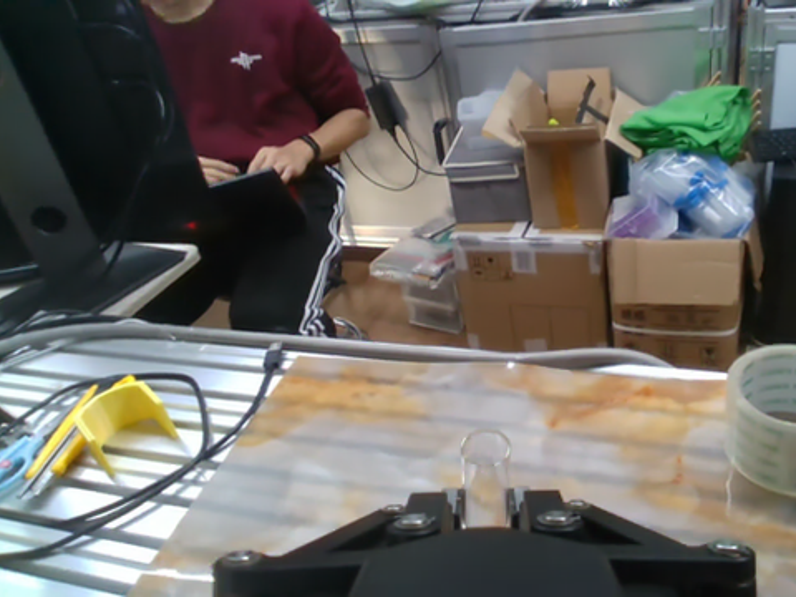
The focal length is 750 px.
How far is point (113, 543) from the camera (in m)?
0.568
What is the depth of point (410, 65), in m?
2.091
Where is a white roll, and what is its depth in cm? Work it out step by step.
Location: (790, 382)
Edge pixels: (780, 493), (795, 345)
Span in the image = sqrt((795 - 780)^2 + (493 - 345)^2) = 149 px
Physical span ≈ 11.1 cm
Distance from the camera = focal length * physical span / span in the image = 750 * 11.1 / 149 = 55.9 cm
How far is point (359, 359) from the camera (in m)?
0.723
